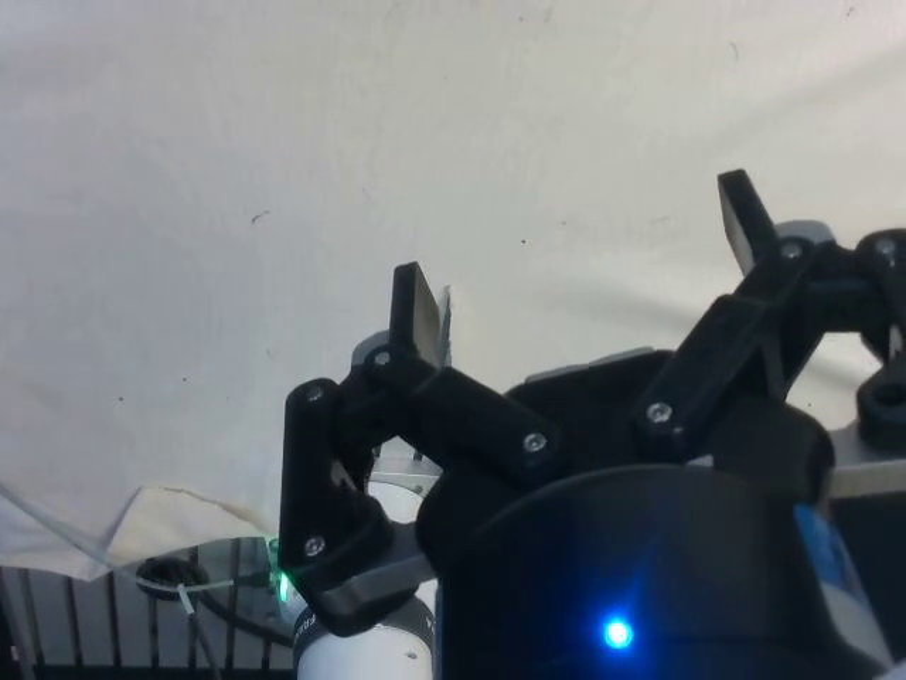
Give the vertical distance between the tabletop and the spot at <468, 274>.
0 mm
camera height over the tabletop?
567 mm
